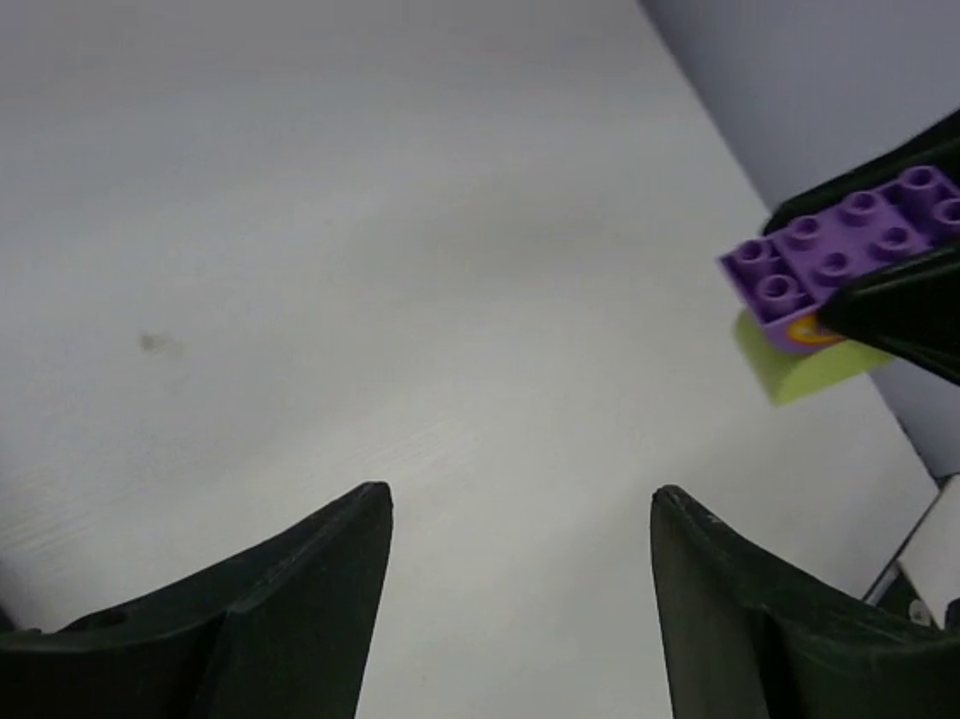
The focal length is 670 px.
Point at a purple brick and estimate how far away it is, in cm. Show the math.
Position in the image: (784, 273)
Opposite edges: (755, 315), (951, 184)
Apparent size = sqrt((951 - 755)^2 + (315 - 184)^2) = 236 px
Real size ≈ 6.0 cm
Depth = focal length * real size / apparent size = 670 * 6.0 / 236 = 17.0 cm
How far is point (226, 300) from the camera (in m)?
0.40
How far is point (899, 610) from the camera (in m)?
0.62
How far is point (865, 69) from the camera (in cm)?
65.4
